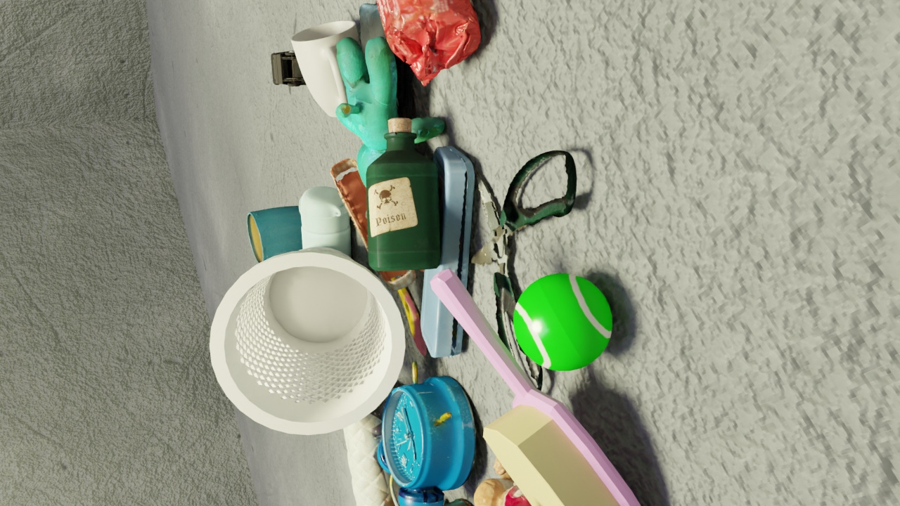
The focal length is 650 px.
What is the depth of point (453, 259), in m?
0.59
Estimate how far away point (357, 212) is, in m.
0.69
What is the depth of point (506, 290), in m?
0.49
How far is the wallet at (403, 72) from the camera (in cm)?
65.6
